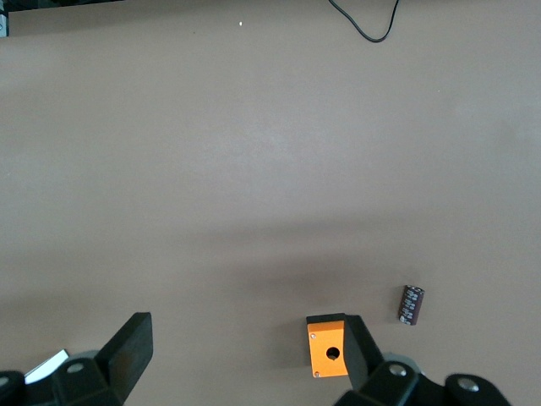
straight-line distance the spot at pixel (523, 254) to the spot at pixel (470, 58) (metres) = 0.347
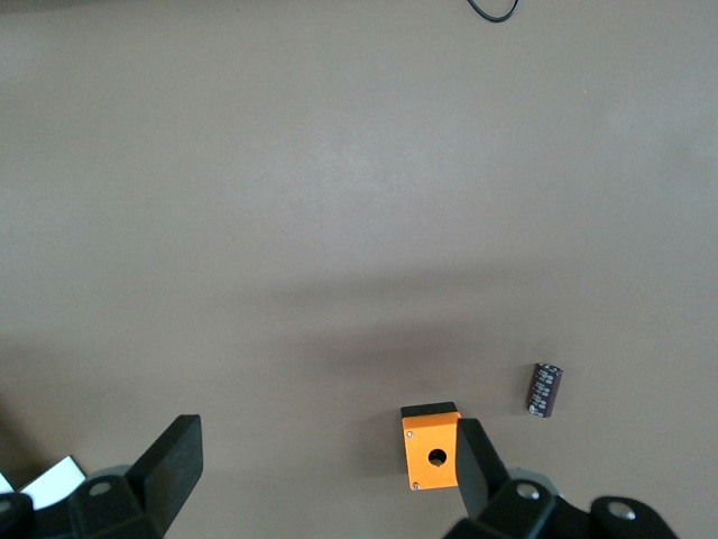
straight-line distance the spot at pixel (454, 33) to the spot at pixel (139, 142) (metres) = 0.405
